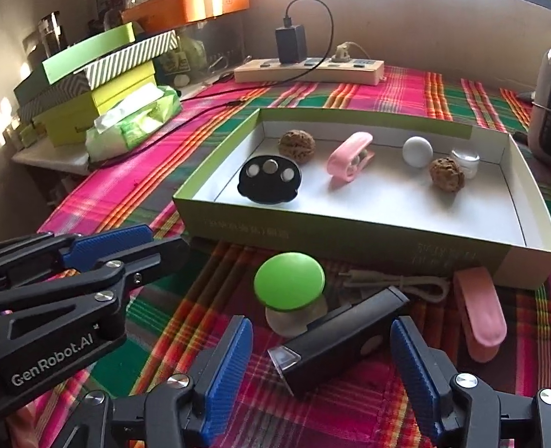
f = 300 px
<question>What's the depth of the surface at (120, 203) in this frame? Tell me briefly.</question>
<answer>Roughly 277 millimeters.</answer>
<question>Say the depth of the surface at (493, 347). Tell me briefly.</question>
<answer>Roughly 99 millimeters from the viewpoint.</answer>
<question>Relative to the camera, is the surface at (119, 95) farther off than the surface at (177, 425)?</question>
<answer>Yes.</answer>
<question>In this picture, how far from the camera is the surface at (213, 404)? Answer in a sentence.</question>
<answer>The camera is 70 millimeters from the surface at (213, 404).</answer>
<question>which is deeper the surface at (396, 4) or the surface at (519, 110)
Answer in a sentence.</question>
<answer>The surface at (396, 4) is farther.</answer>
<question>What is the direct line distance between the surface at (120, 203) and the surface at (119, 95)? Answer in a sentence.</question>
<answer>They're about 274 millimeters apart.</answer>
